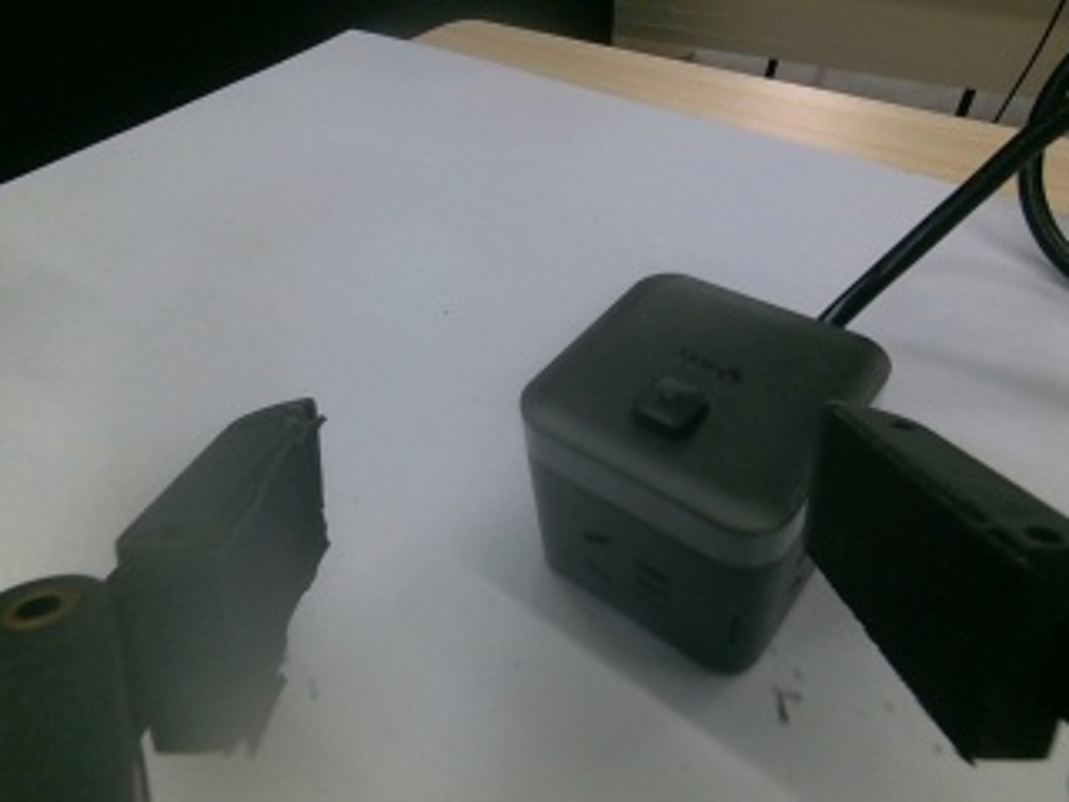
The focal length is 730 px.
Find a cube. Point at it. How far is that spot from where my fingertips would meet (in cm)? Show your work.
Where the fingertips would meet: pixel (557, 442), depth ≈ 11.2 cm
Cube: pixel (696, 452), depth ≈ 13.5 cm
Forward = object depth - fingertip depth = 13.5 - 11.2 = 2.3 cm
Right of the fingertips ≈ 2.8 cm
Down from the fingertips ≈ 0.3 cm
Straight-line distance = √(forward² + right² + down²) = √(2.3² + 2.8² + 0.3²) = 3.6 cm
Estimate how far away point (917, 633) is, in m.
0.079
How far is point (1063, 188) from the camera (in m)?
0.301
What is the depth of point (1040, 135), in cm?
17.1
